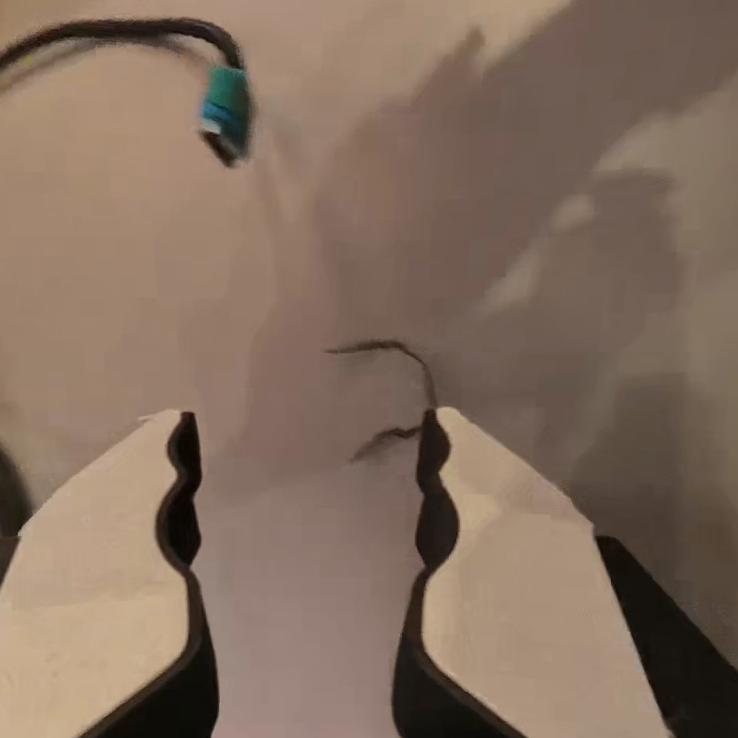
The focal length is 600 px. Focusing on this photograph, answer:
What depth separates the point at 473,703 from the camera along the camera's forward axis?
63mm

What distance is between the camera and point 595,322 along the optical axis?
0.191 m

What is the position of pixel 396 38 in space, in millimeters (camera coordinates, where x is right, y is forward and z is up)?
(8, 249, 119)

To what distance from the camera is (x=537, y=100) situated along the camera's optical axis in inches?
8.68

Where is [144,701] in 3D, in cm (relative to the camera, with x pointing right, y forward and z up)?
(-2.5, 5.9, -3.7)

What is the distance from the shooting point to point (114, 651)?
0.065 metres

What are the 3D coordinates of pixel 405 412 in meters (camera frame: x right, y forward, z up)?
(0.011, 0.201, -0.017)

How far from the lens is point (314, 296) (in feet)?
0.743

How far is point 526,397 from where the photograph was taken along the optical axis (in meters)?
0.190

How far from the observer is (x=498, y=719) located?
61mm

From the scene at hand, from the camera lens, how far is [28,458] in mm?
250

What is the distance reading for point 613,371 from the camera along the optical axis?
184 millimetres

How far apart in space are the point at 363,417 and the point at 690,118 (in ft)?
0.427
